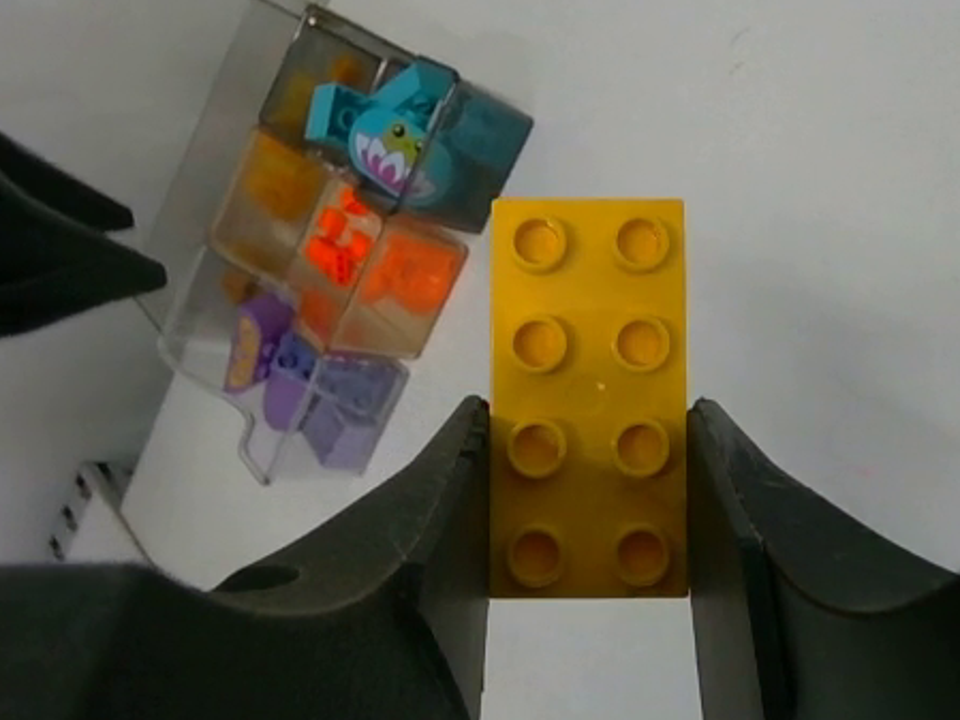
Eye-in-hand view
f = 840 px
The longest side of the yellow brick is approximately 6 cm.
